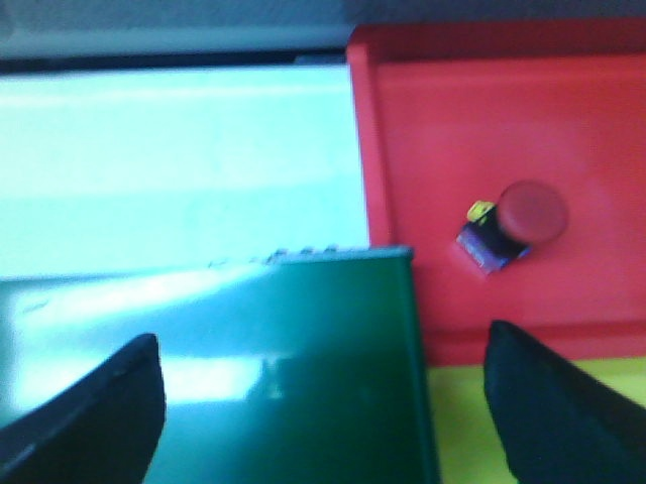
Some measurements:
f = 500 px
Q: Would you say the end effector should go up or down, in its camera view, to point directly at the red tray located at (471, 108)?
A: Up
Q: Exercise: find the lateral displacement from the fingertips to the red tray located at (471, 108).
A: Right: 109 mm
Q: Quick check: fingertips to the red tray located at (471, 108), along the approach axis, how far?
A: 287 mm
Q: With 90 mm more along my pointing direction, would I still be short of the red button located at (532, 211)? True or false?
A: True
Q: Tell me which way, left or right, the TCP should go for the red button located at (532, 211).
A: Right
